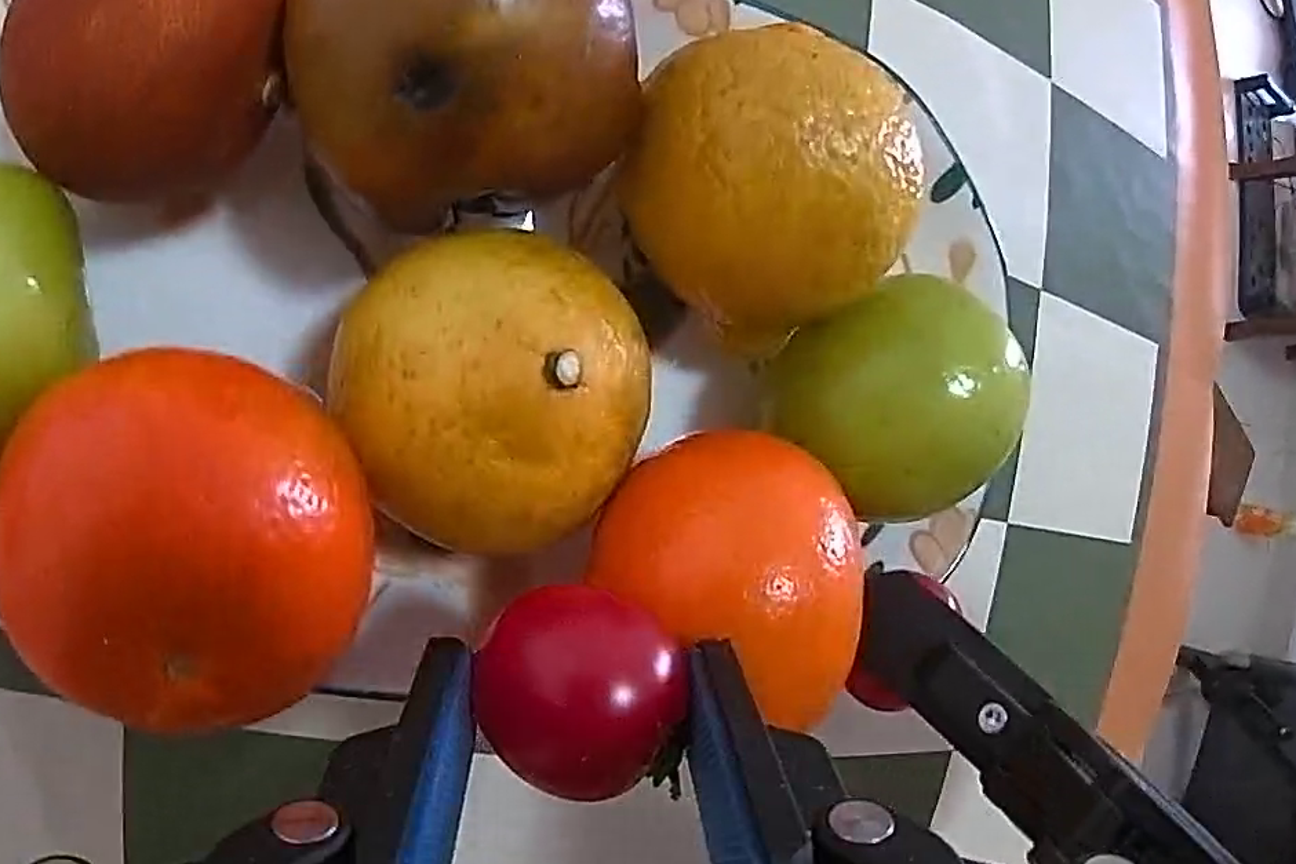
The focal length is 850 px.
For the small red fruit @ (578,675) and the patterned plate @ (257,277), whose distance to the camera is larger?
The patterned plate
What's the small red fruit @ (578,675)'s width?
2.9 centimetres
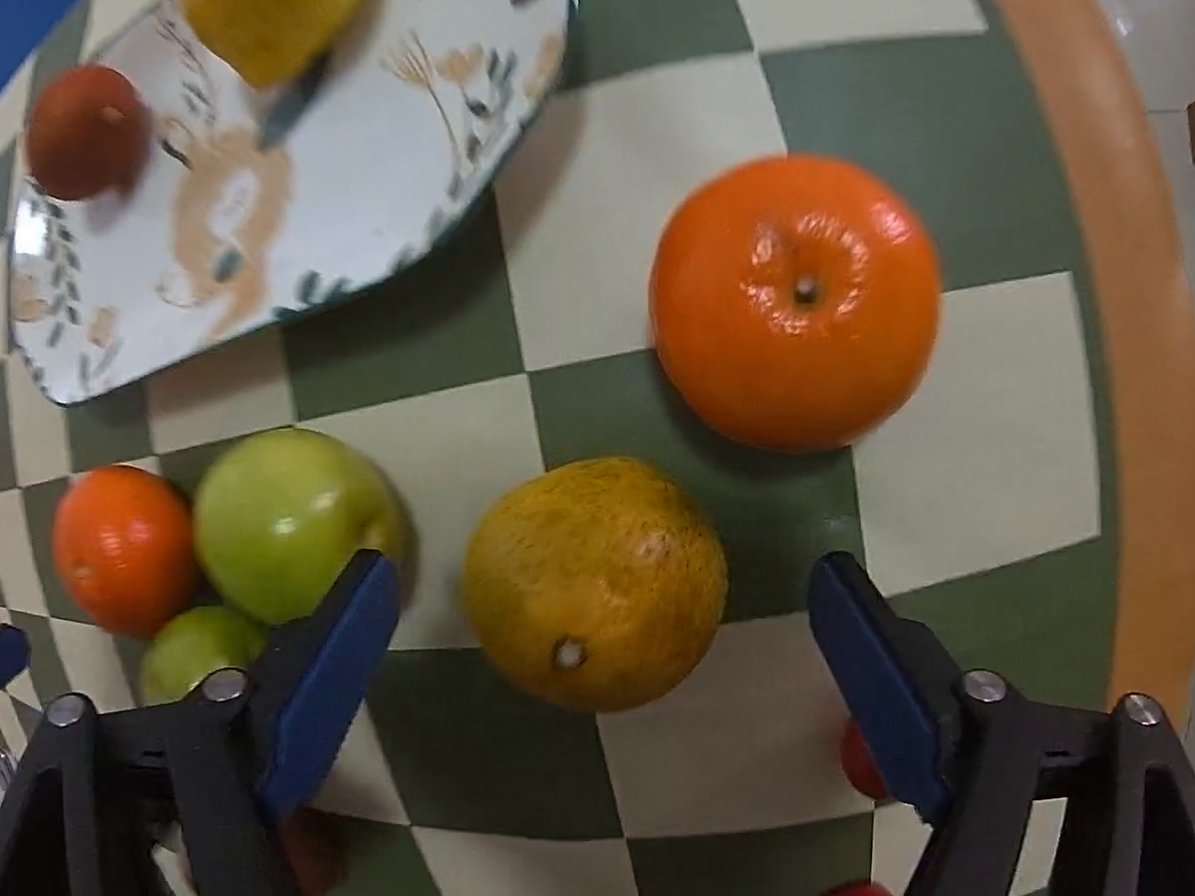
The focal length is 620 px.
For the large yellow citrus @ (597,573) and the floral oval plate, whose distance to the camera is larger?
The floral oval plate
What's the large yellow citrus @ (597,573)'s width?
5.2 centimetres
